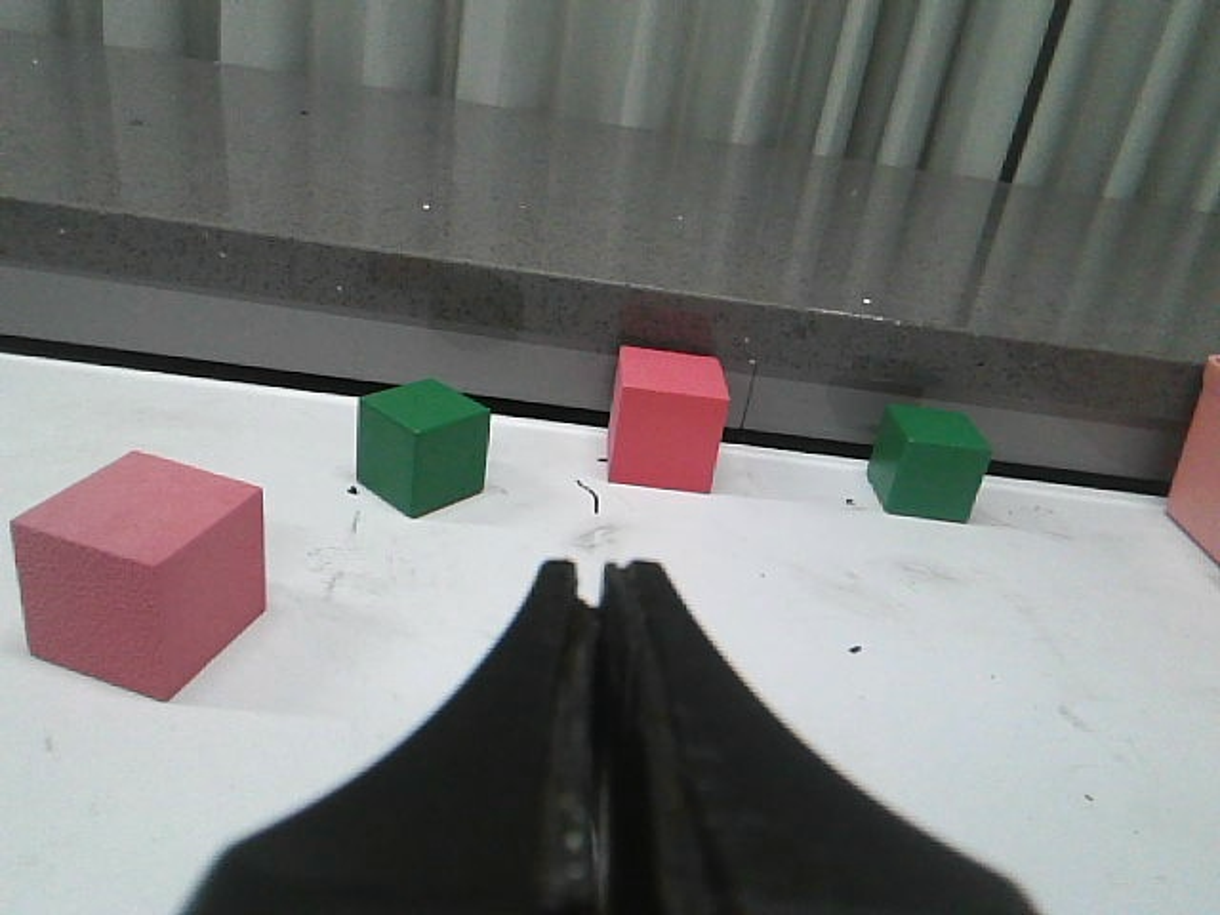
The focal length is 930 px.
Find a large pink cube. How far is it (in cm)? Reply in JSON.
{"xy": [142, 572], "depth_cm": 31.6}
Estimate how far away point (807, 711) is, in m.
0.38
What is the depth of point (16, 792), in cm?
29.7
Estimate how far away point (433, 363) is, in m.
0.58
